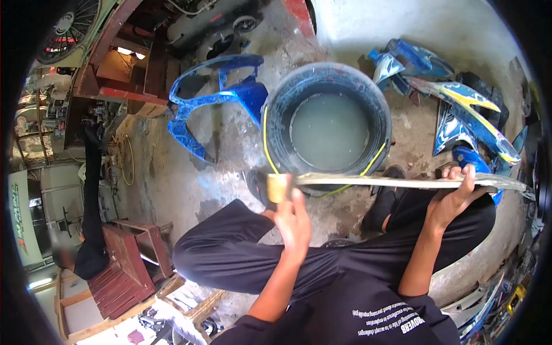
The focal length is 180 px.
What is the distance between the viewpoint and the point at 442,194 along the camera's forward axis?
20.5cm

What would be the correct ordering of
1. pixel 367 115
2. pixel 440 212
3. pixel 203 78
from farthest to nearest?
pixel 203 78
pixel 367 115
pixel 440 212

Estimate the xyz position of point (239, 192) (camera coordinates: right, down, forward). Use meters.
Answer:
(-0.188, 0.070, 0.828)

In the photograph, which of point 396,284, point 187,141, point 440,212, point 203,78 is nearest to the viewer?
point 440,212

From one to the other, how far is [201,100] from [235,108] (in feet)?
0.968

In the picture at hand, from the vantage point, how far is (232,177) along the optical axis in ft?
2.733

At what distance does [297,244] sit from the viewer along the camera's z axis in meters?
0.324

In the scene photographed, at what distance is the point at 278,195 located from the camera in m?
0.387

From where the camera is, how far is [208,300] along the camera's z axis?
0.664 m

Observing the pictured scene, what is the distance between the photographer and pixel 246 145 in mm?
777

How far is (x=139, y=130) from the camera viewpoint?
1.131 m

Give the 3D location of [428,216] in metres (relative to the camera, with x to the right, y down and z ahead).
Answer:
(0.259, 0.067, 0.220)

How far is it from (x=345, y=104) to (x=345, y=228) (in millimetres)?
479

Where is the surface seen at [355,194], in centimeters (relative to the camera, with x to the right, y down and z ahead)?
(29.3, 6.2, 63.9)

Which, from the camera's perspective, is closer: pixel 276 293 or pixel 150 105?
pixel 276 293

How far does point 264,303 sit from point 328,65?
576mm

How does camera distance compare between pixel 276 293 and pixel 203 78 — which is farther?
pixel 203 78

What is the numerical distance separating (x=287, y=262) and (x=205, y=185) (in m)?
0.722

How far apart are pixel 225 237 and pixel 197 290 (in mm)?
1120

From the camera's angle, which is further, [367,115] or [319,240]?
[319,240]

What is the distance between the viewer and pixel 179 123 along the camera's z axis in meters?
0.579

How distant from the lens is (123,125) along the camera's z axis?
1.250 metres

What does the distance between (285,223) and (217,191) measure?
0.638m
